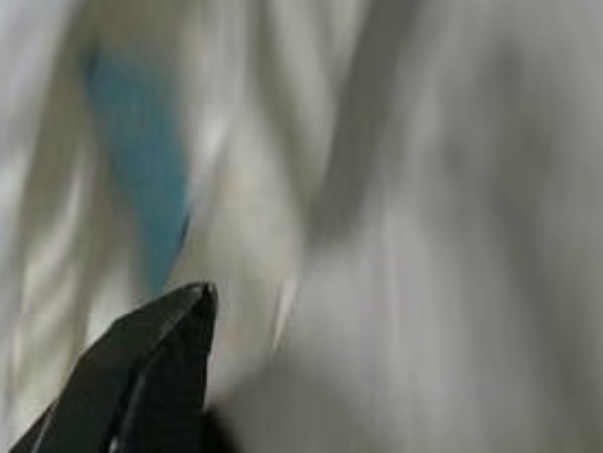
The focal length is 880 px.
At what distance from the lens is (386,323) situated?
2.047 ft

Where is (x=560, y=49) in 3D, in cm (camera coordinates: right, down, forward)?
(19.3, -13.2, 63.4)

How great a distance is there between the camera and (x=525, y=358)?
2.056ft

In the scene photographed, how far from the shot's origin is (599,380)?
62.7cm

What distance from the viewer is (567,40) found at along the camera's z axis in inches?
25.00

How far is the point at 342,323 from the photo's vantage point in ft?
2.052

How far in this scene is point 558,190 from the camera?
2.072ft

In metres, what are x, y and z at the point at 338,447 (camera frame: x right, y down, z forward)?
(0.027, 0.154, 0.620)

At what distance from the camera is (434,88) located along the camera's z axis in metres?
0.626

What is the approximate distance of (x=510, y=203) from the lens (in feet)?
2.066

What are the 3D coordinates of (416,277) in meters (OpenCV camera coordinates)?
(0.083, 0.036, 0.624)

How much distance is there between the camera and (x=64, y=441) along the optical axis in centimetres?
8.1
